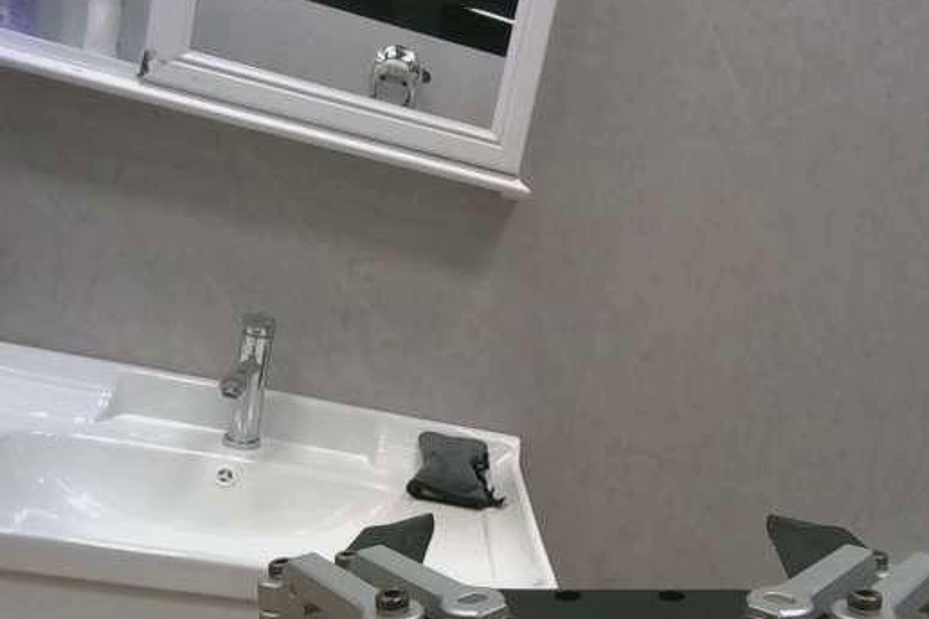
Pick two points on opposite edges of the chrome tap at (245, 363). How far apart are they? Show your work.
True span ≈ 19.3 cm
Endpoints: (235, 446), (252, 314)
Apparent span = √((252 - 235)² + (446 - 314)²) = 133 px
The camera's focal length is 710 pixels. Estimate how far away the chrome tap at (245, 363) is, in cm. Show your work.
Depth = focal length · true span / apparent span = 710 · 19.3 / 133 = 103.0 cm
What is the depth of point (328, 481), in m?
0.99
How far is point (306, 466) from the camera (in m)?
1.01
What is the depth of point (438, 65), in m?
0.97
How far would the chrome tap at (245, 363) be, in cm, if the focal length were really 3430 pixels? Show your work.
Depth = focal length · true span / apparent span = 3430 · 19.3 / 133 = 497.7 cm
